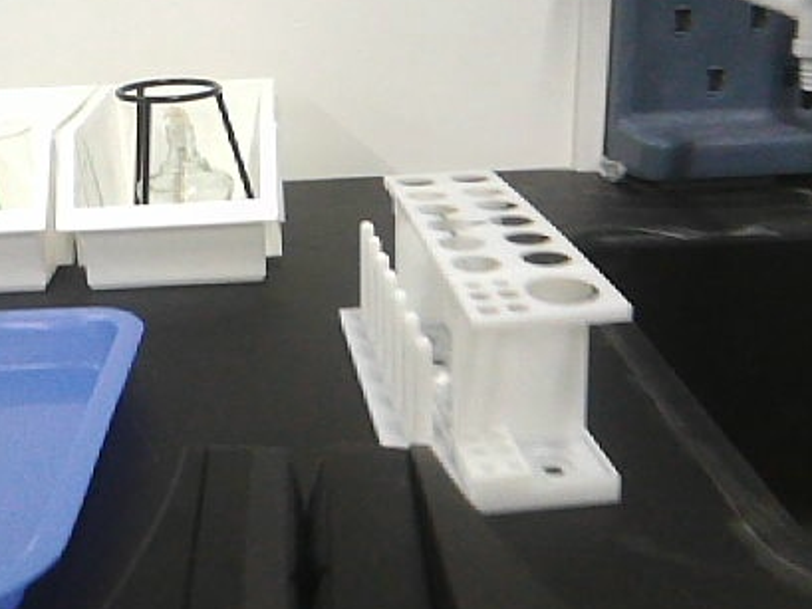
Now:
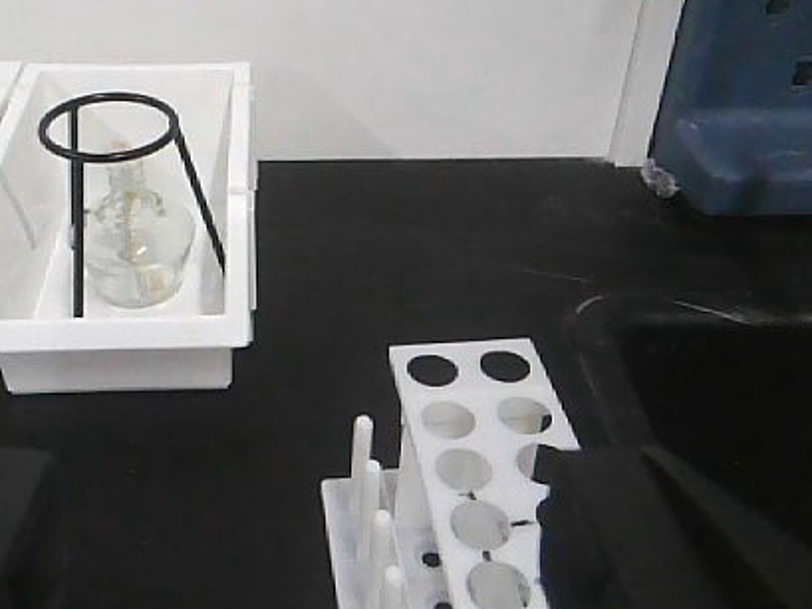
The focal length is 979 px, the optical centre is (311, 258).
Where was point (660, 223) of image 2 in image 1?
[614, 195]
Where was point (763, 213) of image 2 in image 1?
[694, 176]
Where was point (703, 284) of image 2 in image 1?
[649, 220]
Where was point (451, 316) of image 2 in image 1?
hidden
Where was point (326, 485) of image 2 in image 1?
[343, 311]
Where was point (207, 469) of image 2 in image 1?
[248, 315]
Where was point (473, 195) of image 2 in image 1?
hidden
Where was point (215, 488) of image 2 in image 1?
[255, 323]
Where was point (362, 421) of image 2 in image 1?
[365, 225]
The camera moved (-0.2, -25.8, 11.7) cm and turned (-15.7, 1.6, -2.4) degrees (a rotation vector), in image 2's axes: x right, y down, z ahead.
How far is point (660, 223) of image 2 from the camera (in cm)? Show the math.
Same point in image 1: (614, 195)
Lens distortion: small
With the camera's turn undone = (614, 195) rotated by (15.7, -1.6, 2.4) degrees = (608, -71)
Shift in y = -71 - 223 = -294 px
Pixels from centre = -71 - 258 = -329 px
Depth = (focal length * move down - pixels from centre * move ahead) / shift = (979 * (-25.8) - (-329) * 11.7) / (-294) = (-25258.2 - (-3849.3)) / (-294) = -21408.9 / (-294) = 72.8 cm
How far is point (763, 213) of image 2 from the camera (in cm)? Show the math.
Same point in image 1: (694, 176)
Lens distortion: small
With the camera's turn undone = (694, 176) rotated by (15.7, -1.6, 2.4) degrees = (694, -88)
Shift in y = -88 - 213 = -301 px
Pixels from centre = -88 - 258 = -346 px
Depth = (focal length * move down - pixels from centre * move ahead) / shift = (979 * (-25.8) - (-346) * 11.7) / (-301) = (-25258.2 - (-4048.2)) / (-301) = -21210 / (-301) = 70.5 cm
